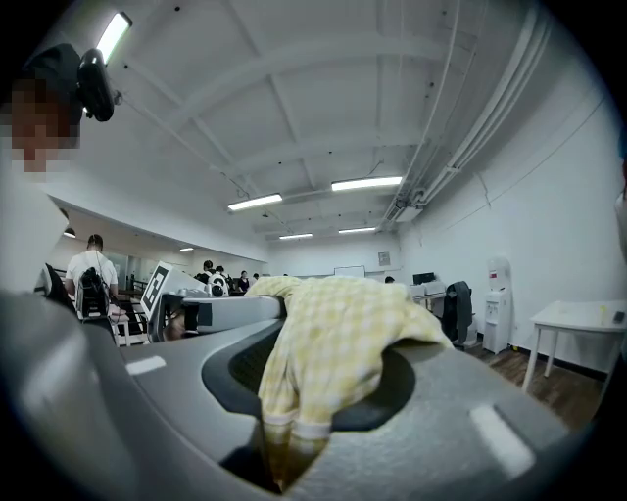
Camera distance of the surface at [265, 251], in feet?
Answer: 18.9 feet.
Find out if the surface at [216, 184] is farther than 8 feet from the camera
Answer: Yes.
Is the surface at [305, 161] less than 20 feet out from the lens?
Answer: Yes.
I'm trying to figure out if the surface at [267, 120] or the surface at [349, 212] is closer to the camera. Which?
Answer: The surface at [267, 120].
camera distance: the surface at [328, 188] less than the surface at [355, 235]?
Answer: Yes.
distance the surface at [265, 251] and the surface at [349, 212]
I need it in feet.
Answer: 11.6 feet.
